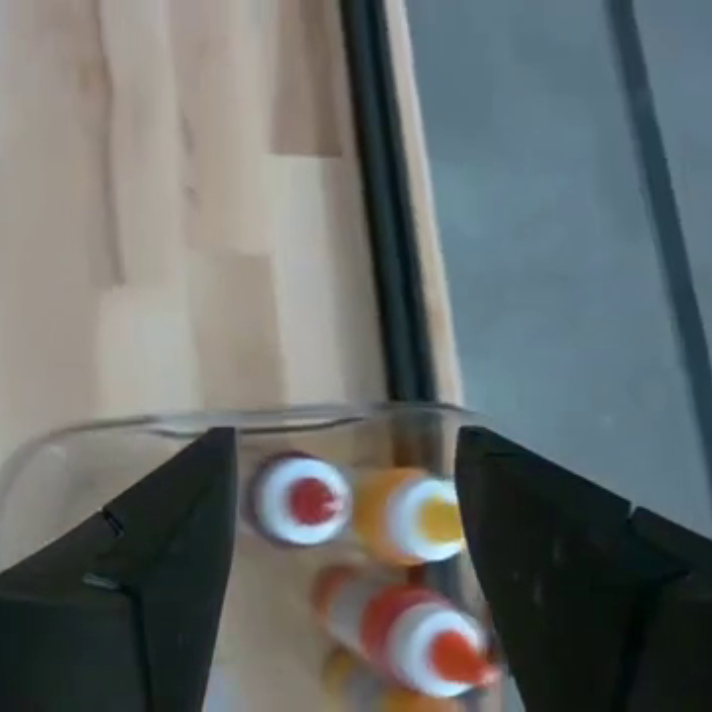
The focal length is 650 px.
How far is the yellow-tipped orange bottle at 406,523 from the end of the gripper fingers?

Around 114 millimeters

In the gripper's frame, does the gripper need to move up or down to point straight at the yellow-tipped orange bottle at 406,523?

Down

